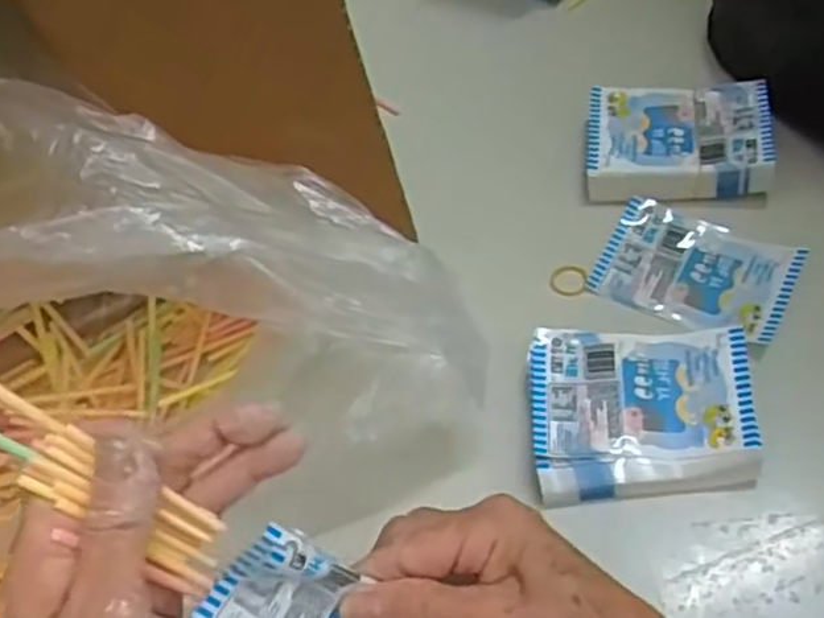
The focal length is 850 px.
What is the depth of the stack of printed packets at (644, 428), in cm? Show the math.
Opposite edges: (529, 416), (757, 416)
Actual size ≈ 11.2 cm
Size in the image = 757 − 529 = 228 px
Distance from the camera = focal length × actual size ÷ size in the image = 850 × 11.2 ÷ 228 = 41.8 cm
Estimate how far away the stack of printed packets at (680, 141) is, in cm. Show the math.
Opposite edges: (585, 144), (774, 137)
Actual size ≈ 11.3 cm
Size in the image = √((774 − 585)² + (144 − 137)²) = 189 px
Distance from the camera = focal length × actual size ÷ size in the image = 850 × 11.3 ÷ 189 = 50.8 cm
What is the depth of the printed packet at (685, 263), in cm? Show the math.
Opposite edges: (606, 243), (788, 302)
Actual size ≈ 10.6 cm
Size in the image = √((788 − 606)² + (302 − 243)²) = 191 px
Distance from the camera = focal length × actual size ÷ size in the image = 850 × 10.6 ÷ 191 = 47.2 cm
